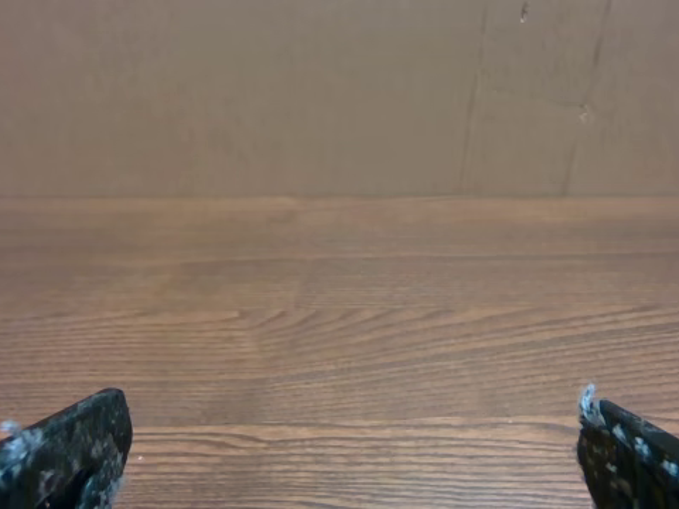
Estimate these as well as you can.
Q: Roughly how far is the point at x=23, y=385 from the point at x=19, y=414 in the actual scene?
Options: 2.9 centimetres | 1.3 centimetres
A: 2.9 centimetres
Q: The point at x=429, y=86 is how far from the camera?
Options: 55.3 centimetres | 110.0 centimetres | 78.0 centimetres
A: 55.3 centimetres
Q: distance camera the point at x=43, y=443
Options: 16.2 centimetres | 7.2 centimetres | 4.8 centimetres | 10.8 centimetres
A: 7.2 centimetres
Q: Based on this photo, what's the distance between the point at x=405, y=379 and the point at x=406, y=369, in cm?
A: 1.0 centimetres
